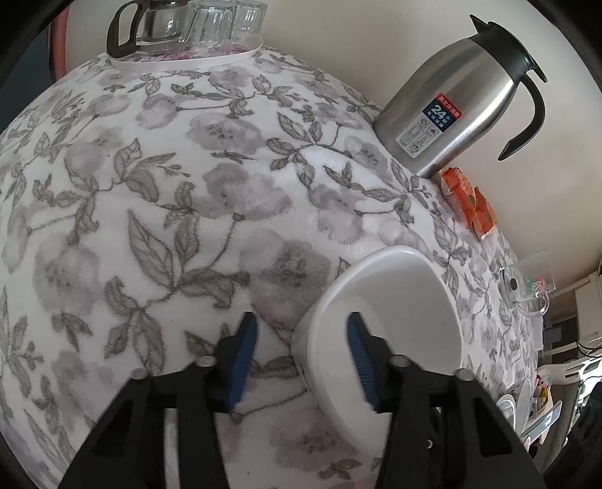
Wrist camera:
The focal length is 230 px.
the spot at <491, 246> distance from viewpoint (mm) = 291
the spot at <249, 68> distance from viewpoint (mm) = 242
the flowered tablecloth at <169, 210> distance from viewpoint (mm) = 140
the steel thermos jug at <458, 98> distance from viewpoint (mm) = 171
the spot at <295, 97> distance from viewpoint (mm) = 245
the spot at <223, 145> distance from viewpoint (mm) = 177
